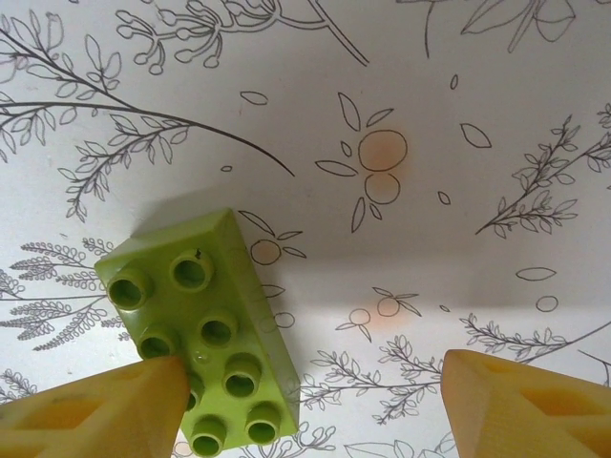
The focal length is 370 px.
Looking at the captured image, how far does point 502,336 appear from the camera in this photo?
0.114m

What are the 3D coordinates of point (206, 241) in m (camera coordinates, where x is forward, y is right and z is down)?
(0.086, -0.023, 0.003)

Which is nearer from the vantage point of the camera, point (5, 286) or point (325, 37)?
point (325, 37)

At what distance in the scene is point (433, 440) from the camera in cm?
12.7

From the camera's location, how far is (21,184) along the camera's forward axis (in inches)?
3.97

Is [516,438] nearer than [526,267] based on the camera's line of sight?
Yes

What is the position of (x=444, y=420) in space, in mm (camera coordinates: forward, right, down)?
(125, 46, 65)

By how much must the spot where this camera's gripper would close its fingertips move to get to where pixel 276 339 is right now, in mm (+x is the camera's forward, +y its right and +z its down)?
(16, -11, -3)

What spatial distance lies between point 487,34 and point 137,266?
0.329 ft

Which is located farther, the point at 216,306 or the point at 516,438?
the point at 216,306

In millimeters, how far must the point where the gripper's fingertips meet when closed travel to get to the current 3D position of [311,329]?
21

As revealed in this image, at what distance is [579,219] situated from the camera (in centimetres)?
10.3

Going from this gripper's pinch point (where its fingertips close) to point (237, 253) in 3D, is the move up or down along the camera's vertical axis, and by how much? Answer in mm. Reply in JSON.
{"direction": "up", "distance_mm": 29}

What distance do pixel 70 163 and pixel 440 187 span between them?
100 mm

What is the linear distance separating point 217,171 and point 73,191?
41mm

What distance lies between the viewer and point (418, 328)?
114 millimetres

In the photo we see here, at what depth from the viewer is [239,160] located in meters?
0.098

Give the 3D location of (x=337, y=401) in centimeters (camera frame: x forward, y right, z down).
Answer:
(12.3, 1.0, 5.7)

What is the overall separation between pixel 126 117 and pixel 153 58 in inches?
0.65

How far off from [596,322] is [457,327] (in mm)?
42

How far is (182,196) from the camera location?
10.1cm

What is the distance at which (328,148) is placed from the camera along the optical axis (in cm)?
9.7

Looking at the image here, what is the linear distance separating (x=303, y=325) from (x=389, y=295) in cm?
2.8

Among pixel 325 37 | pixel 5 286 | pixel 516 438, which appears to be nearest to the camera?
pixel 516 438

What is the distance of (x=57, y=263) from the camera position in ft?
0.355

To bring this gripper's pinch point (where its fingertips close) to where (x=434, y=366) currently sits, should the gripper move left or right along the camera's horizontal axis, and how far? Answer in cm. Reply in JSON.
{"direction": "right", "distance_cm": 3.9}

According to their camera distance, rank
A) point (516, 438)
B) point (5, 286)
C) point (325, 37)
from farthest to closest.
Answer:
point (5, 286)
point (325, 37)
point (516, 438)
